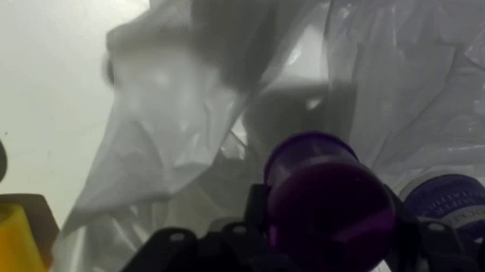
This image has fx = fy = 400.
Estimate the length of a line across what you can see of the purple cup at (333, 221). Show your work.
Physical size ≈ 6.5 cm
Edge pixels: (271, 154), (376, 266)
Apparent size = sqrt((376 - 271)^2 + (266 - 154)^2) = 154 px
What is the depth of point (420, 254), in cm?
11.2
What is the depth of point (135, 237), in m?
0.145
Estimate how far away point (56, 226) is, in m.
0.235
